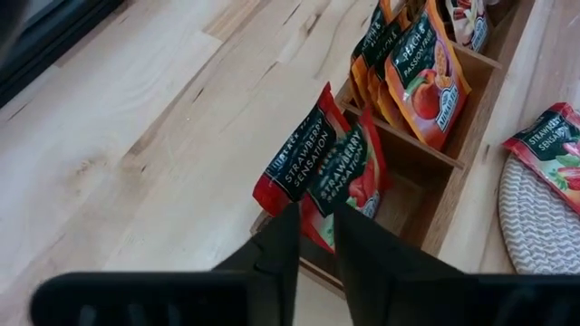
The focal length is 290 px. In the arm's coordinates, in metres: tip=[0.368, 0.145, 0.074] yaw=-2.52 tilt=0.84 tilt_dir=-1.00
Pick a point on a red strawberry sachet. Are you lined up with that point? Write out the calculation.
Red strawberry sachet: pixel (349, 177)
Going straight down, the gripper lands at: (313, 229)
Offset right in the image ~ 0.017 m
Offset up in the image ~ 0.024 m
Image right, in the arm's axes = (cos(yaw), sin(yaw)) = (cos(-2.52), sin(-2.52)) = (-0.813, -0.582)
Image up, in the arm's axes = (-sin(yaw), cos(yaw)) = (0.582, -0.813)
Move = offset right * image right + offset up * image up = 0.017 * (-0.813, -0.582) + 0.024 * (0.582, -0.813) = (0.000, -0.029) m
New position = tip + move = (0.368, 0.145) + (0.000, -0.029) = (0.368, 0.116) m
Length of the move = sqrt(0.000**2 + (-0.029)**2) = 0.029 m
Lined up (within 0.02 m)? 0.029 >= 0.02, so no
